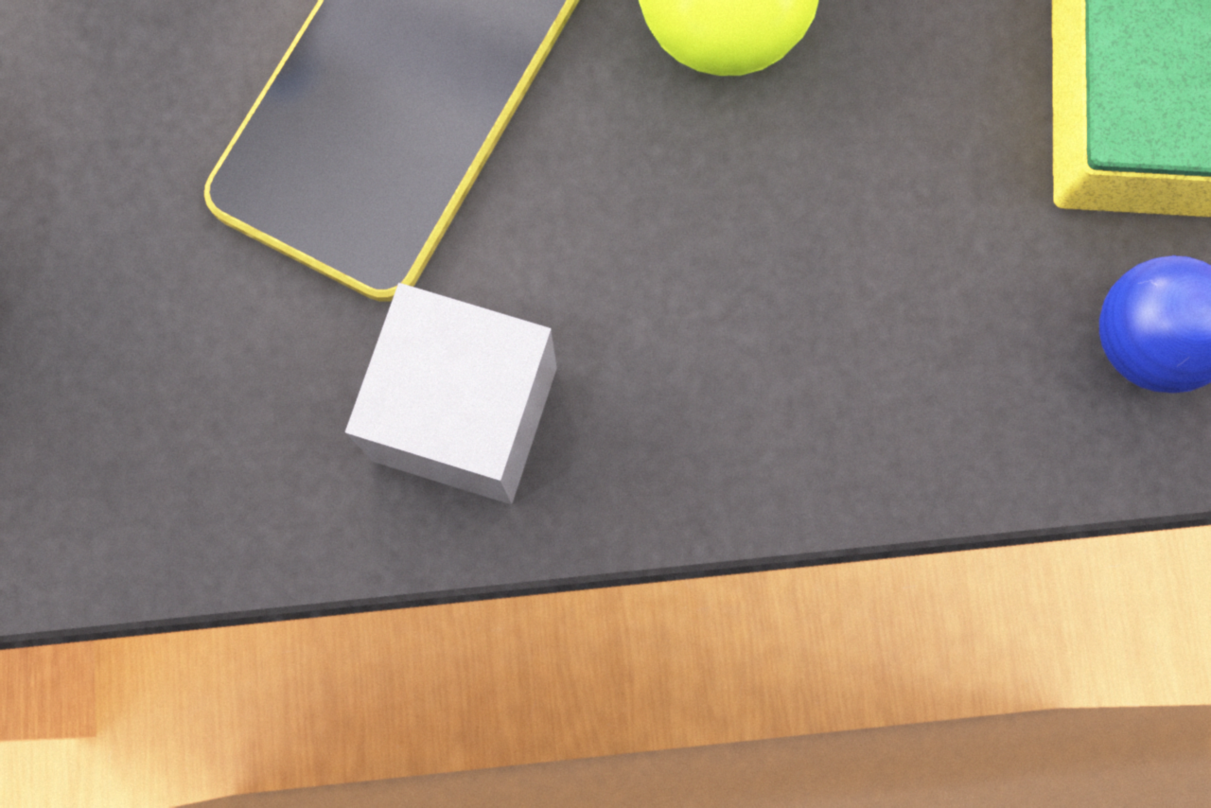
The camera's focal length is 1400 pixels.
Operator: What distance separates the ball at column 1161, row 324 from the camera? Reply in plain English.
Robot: The ball at column 1161, row 324 is at a depth of 421 millimetres.
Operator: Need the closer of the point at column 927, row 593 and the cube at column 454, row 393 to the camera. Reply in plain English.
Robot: Between the cube at column 454, row 393 and the point at column 927, row 593, the nearer to the camera turns out to be the cube at column 454, row 393.
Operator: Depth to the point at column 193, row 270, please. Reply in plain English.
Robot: Looking through the camera, the point at column 193, row 270 is about 468 millimetres away.
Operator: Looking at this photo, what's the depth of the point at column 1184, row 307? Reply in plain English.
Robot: Looking through the camera, the point at column 1184, row 307 is about 419 millimetres away.
